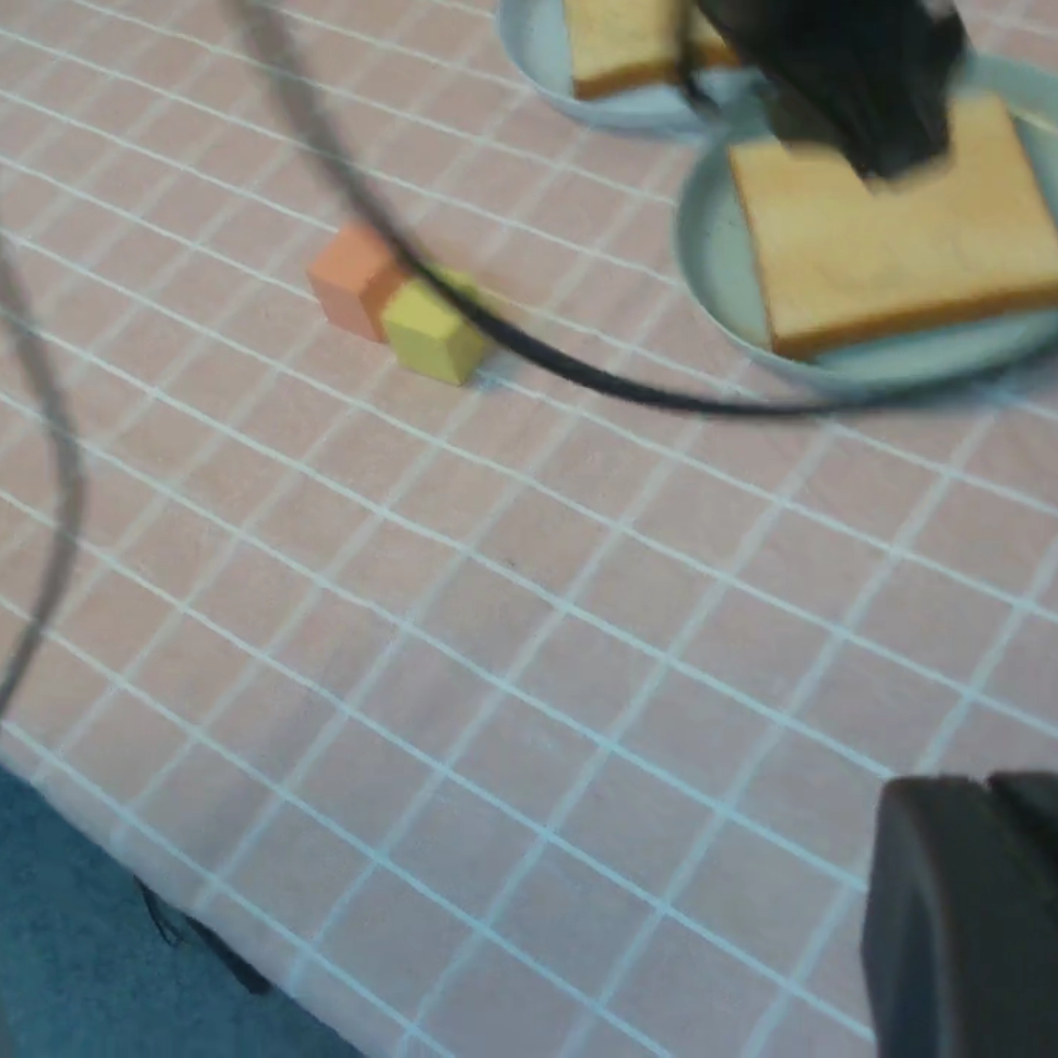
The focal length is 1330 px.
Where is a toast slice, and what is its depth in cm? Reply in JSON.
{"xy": [927, 252], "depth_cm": 54.0}
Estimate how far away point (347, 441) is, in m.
0.595
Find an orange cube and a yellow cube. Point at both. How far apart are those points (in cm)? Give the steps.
Orange cube: at (353, 274), depth ≈ 60.1 cm
Yellow cube: at (438, 347), depth ≈ 57.8 cm
Difference across the image ≈ 5.3 cm
Depth difference = 60.1 - 57.8 = 2.3 cm
Distance = sqrt(difference across the image^2 + depth difference^2) = sqrt(5.3^2 + 2.3^2) = 5.8 cm
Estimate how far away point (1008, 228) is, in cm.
53.5
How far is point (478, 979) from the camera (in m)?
0.456
